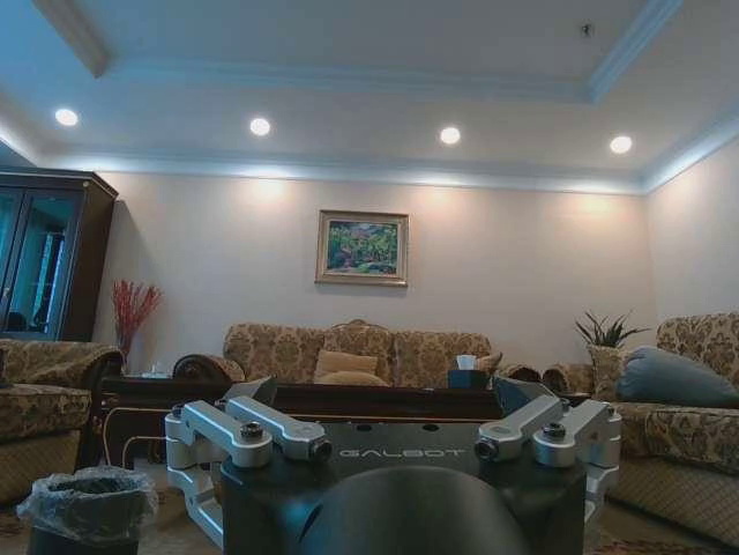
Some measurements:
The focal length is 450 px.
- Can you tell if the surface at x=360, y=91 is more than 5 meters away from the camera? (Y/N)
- N
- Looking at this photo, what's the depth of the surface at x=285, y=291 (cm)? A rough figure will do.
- 375 centimeters
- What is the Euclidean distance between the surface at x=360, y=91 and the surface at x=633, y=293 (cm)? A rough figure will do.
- 284 centimeters
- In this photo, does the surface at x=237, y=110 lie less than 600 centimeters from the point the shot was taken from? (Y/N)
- Y
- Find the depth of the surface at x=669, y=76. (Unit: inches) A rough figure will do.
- 115 inches
